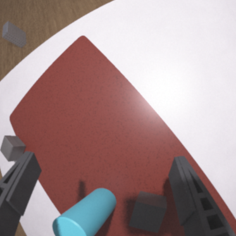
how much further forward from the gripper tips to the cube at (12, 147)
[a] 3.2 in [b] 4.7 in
a
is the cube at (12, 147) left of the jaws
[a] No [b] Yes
b
